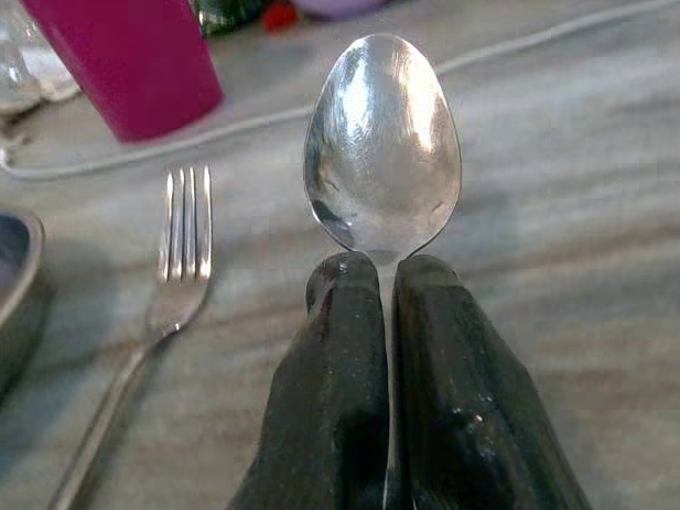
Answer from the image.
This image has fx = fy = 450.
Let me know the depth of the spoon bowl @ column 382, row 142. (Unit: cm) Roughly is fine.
12
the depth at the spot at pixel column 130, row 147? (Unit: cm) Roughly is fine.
29
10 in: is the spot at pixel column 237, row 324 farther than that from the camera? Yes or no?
No.
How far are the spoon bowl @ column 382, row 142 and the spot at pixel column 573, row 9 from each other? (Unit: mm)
223
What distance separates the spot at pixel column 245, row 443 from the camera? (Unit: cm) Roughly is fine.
11
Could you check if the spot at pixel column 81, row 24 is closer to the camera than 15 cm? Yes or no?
No.
